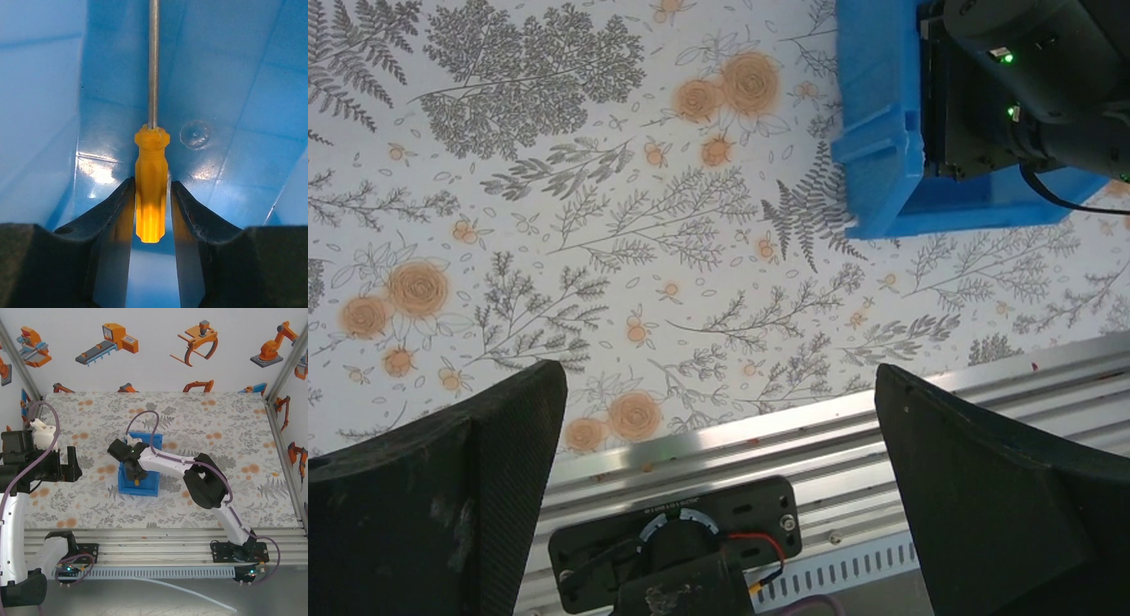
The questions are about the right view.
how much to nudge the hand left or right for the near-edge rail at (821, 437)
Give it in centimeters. 8.9 cm right.
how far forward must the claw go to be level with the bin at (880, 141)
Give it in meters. 0.188 m.
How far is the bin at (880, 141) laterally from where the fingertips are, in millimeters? 95 mm right.
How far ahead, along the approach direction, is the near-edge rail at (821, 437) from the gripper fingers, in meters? 0.110 m.
